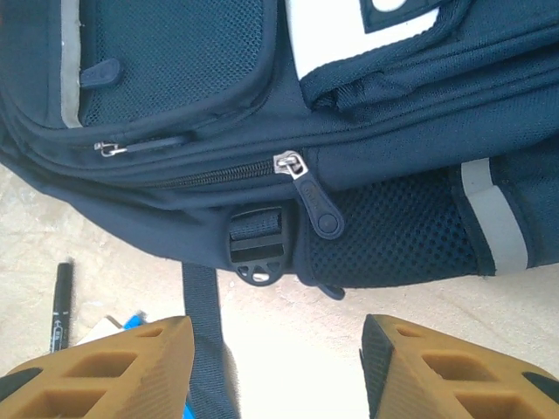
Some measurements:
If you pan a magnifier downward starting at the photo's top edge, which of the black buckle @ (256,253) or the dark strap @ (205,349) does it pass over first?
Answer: The black buckle
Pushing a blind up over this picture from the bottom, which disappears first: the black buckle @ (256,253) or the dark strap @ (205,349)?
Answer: The dark strap
